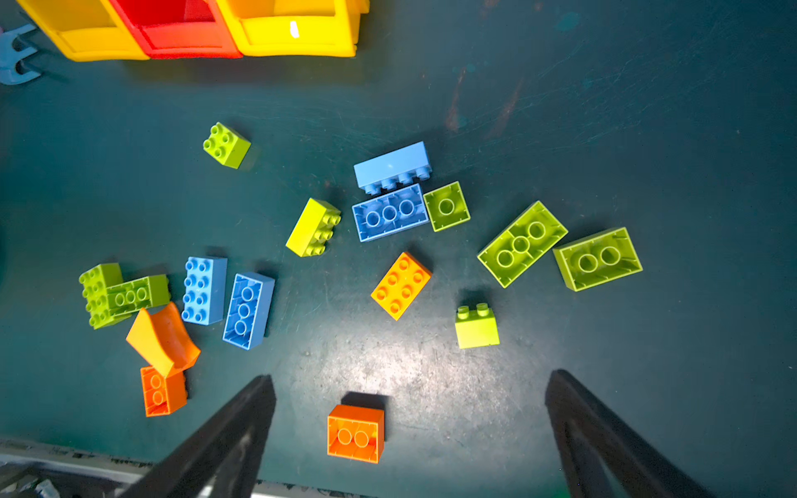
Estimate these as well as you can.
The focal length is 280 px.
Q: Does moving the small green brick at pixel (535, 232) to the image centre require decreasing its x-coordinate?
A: Yes.
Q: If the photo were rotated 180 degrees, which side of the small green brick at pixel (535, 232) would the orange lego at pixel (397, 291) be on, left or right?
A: Right.
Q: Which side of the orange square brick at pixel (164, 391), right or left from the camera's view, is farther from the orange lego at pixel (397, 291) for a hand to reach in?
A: Left.
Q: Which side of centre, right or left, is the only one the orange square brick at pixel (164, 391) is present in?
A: Left.
